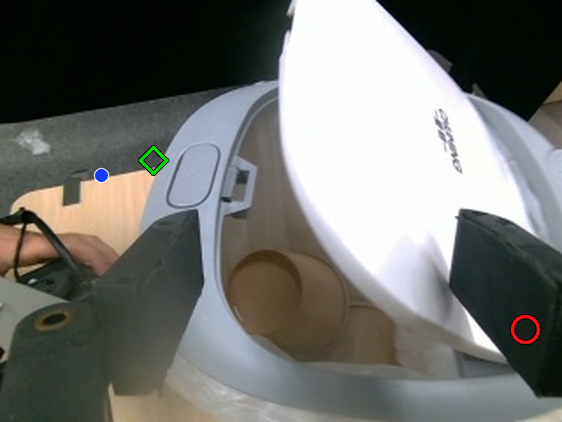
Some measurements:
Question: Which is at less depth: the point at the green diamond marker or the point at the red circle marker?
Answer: the point at the red circle marker

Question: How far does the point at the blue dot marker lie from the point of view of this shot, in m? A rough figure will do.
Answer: approximately 1.4 m

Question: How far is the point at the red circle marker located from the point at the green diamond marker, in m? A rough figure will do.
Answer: approximately 1.5 m

